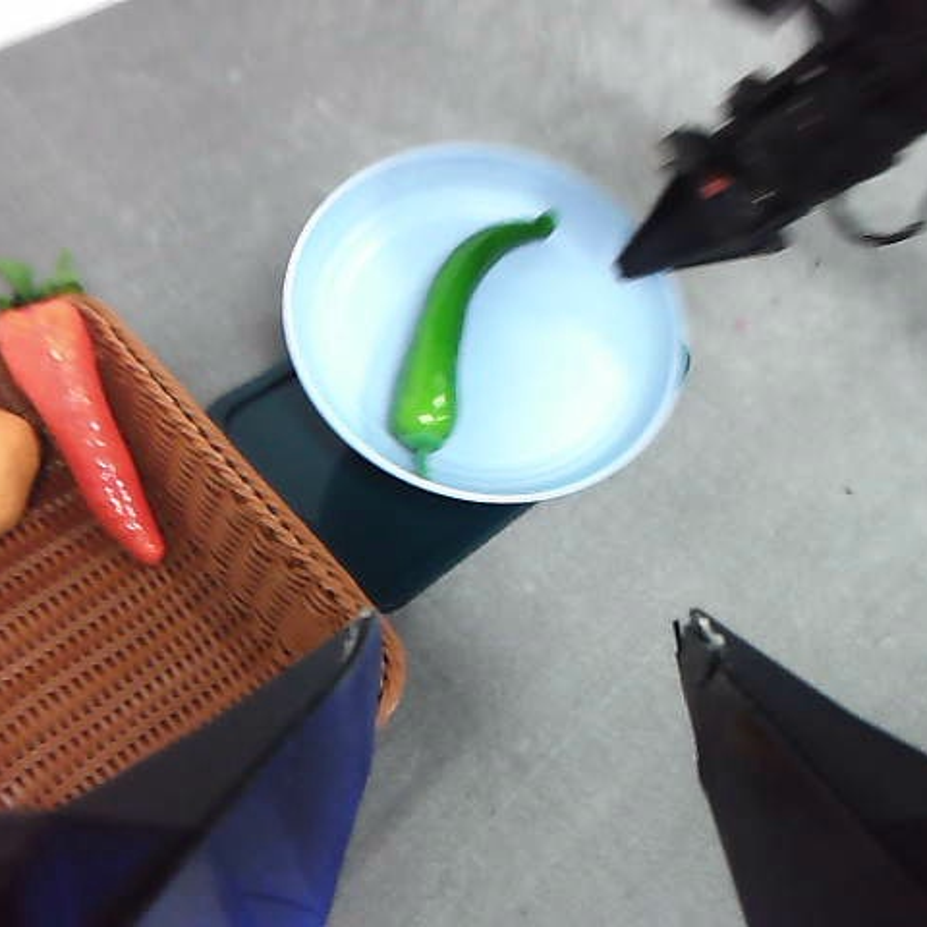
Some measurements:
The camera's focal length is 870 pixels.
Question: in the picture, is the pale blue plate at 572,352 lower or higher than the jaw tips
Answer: higher

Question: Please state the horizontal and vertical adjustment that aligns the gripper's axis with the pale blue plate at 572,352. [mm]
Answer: 24 right, then 51 down

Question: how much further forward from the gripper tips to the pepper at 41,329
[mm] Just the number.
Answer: 308

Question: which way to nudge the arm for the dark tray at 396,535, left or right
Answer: left

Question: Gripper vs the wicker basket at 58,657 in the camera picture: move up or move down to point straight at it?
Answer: down

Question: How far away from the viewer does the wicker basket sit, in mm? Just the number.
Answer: 412

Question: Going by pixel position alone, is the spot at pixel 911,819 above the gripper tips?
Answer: no

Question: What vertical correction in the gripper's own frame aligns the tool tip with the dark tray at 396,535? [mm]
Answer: 130 down

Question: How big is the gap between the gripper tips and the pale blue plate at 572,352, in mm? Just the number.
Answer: 416

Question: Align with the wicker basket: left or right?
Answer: left

